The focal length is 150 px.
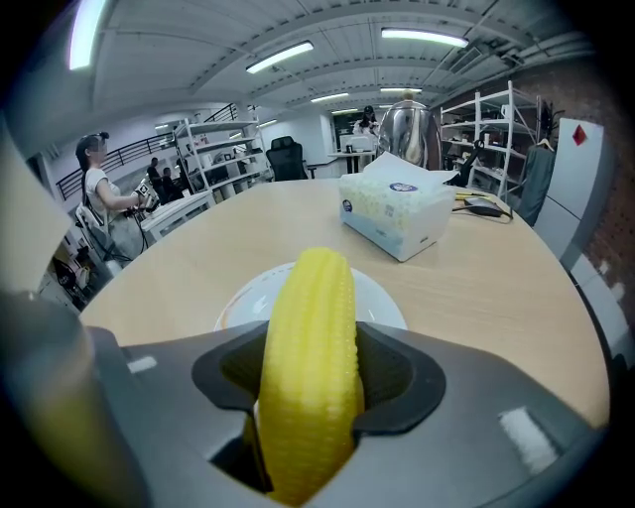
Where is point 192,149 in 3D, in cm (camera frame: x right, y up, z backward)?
(-211.5, 165.3, -177.9)

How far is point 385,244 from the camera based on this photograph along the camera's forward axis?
17.2cm

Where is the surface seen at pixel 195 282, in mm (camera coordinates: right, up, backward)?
(-187, -52, -186)

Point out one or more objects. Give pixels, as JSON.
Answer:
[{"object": "white plate", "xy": [385, 300]}, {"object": "corn cob", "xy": [309, 326]}]

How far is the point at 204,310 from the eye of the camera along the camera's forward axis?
145mm

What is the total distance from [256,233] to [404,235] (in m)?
0.25

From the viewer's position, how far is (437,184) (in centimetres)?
13.1

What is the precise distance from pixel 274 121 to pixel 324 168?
98.87 inches

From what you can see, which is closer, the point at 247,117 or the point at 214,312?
the point at 214,312

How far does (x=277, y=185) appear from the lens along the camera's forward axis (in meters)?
0.62

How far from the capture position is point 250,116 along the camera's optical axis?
3072 mm

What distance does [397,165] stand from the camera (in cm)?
18.7

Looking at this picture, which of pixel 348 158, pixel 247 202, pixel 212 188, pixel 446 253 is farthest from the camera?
pixel 212 188

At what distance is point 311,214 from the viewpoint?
12.09 inches

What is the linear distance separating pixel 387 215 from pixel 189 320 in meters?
0.26

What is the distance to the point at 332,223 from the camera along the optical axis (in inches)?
10.29

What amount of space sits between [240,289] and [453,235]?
1.015 ft

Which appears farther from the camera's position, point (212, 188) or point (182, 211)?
point (212, 188)
